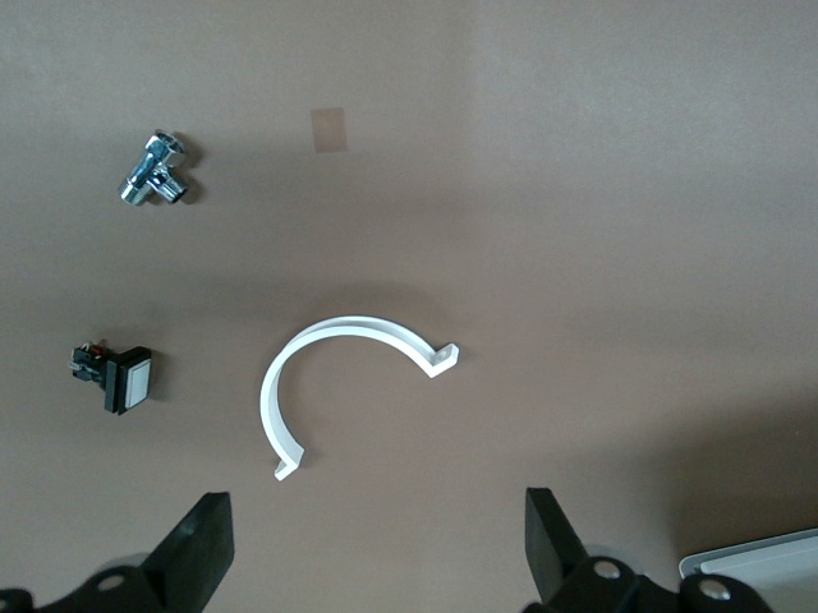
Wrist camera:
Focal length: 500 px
From the end effector fingertips to the white curved clip at 390,332 it is 23.3 cm.
